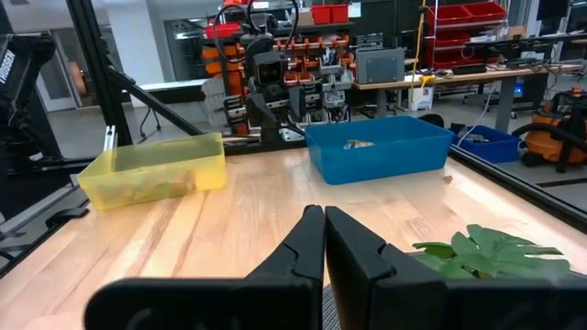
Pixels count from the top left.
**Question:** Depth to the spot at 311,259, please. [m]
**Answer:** 0.065 meters, roughly.

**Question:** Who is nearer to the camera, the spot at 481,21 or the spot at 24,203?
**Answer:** That would be the spot at 24,203.

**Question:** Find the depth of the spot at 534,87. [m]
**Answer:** Looks like 3.047 meters.

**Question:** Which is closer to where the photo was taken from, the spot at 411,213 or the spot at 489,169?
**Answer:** The spot at 411,213.

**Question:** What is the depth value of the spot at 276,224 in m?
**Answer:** Roughly 0.445 meters.

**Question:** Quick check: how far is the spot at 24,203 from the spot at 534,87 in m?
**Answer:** Around 4.819 meters, point to point.

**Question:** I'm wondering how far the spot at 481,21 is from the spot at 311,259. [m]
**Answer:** Best guess: 4.043 meters.

